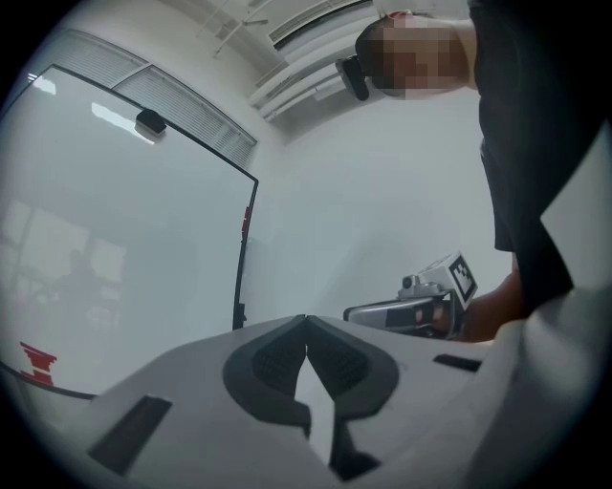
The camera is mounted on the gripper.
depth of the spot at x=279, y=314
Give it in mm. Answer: 805 millimetres
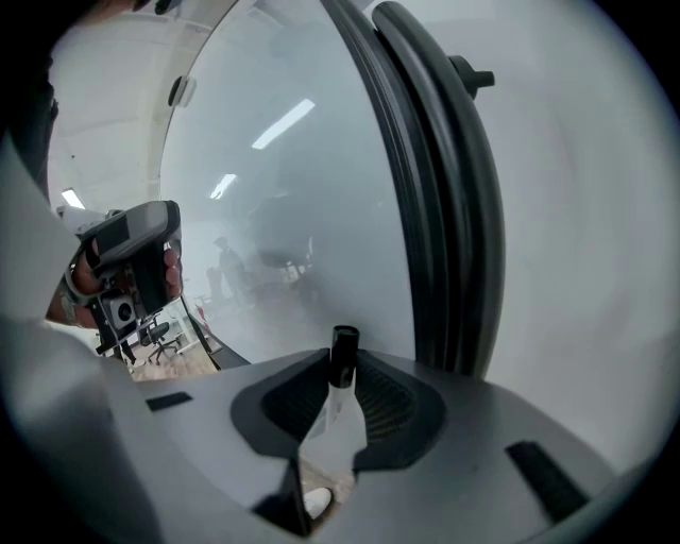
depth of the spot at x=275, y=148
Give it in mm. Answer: 108 millimetres
